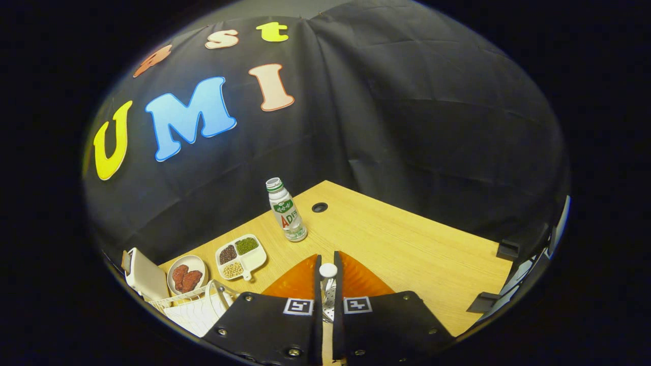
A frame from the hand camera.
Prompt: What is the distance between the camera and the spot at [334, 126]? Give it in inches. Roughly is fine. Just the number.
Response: 33

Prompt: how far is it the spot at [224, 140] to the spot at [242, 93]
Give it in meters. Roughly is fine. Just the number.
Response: 0.25

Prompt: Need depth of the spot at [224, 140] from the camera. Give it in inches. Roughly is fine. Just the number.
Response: 21

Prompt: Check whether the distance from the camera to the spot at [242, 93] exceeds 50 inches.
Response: nope

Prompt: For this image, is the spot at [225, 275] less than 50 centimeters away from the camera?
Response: yep

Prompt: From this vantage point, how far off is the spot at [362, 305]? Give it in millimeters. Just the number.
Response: 61

